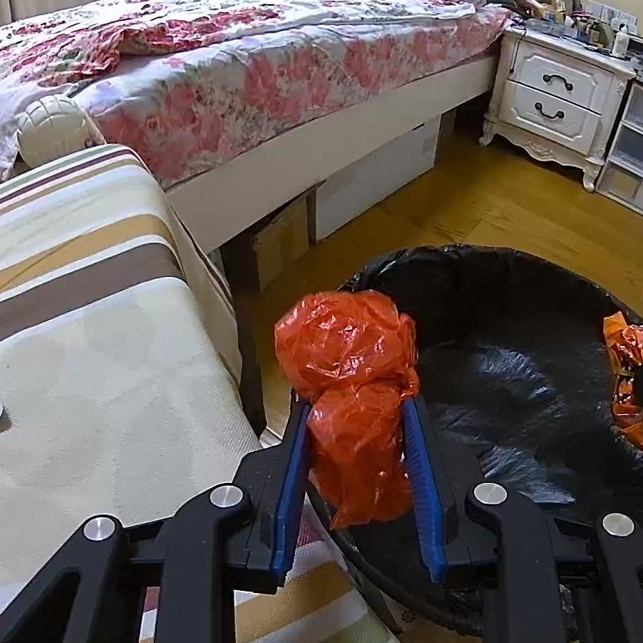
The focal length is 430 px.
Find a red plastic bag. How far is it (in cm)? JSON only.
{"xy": [346, 351], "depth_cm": 12.1}
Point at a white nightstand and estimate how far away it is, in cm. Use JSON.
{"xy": [559, 94], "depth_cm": 135.9}
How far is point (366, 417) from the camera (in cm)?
10.9
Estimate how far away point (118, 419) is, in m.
0.13
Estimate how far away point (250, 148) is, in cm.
72.6
